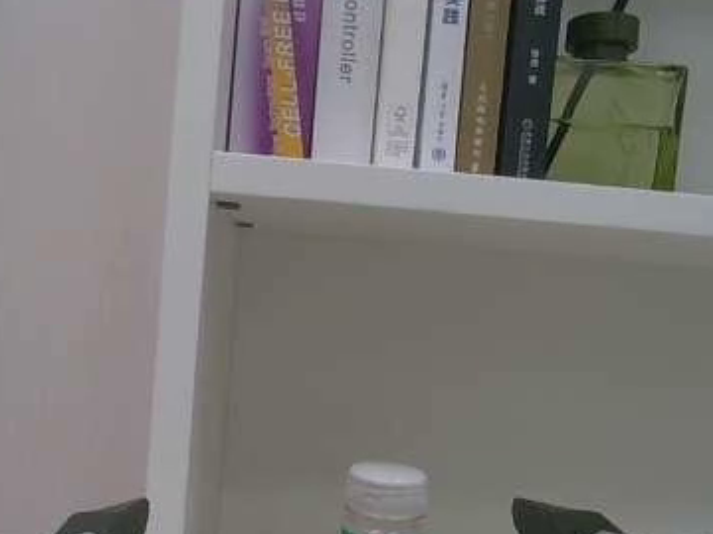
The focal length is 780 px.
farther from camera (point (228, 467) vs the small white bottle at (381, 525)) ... point (228, 467)
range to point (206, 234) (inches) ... 14
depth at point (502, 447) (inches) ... 23
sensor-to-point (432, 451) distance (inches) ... 23
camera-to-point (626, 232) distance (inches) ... 15
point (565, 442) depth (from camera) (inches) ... 23
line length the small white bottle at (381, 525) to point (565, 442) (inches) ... 11
